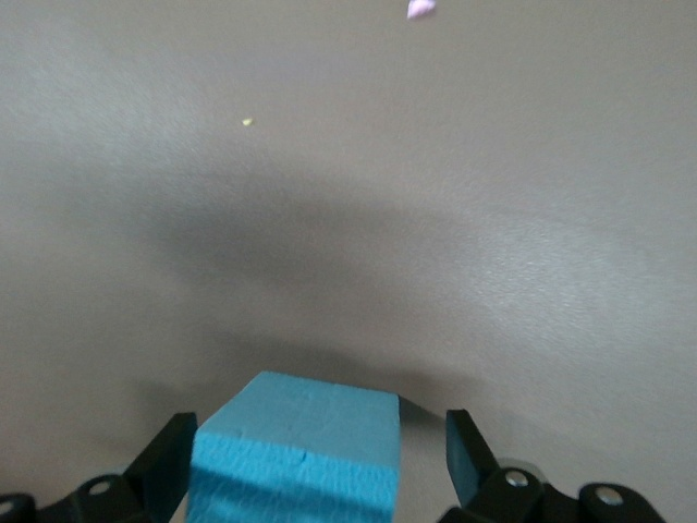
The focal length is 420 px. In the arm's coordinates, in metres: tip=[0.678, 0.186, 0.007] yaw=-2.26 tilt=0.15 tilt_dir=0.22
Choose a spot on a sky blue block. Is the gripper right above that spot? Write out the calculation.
Sky blue block: at (300, 442)
Spot straight below the gripper: (323, 416)
Gap right in the image: about 0.001 m
Gap up in the image: about 0.010 m, after correcting for the viewing angle (in raw pixels, the point is below the landing spot)
Image right, in the arm's axes = (cos(yaw), sin(yaw)) = (cos(-2.26), sin(-2.26)) = (-0.636, -0.772)
Image up, in the arm's axes = (-sin(yaw), cos(yaw)) = (0.772, -0.636)
Move = gap right * image right + gap up * image up = 0.001 * (-0.636, -0.772) + 0.010 * (0.772, -0.636) = (0.007, -0.007) m
Target = tip + move = (0.678, 0.186) + (0.007, -0.007) = (0.685, 0.179) m
Distance to move = sqrt(0.007^2 + (-0.007)^2) = 0.010 m
Lined up (within 0.02 m)? 0.010 < 0.02, so yes
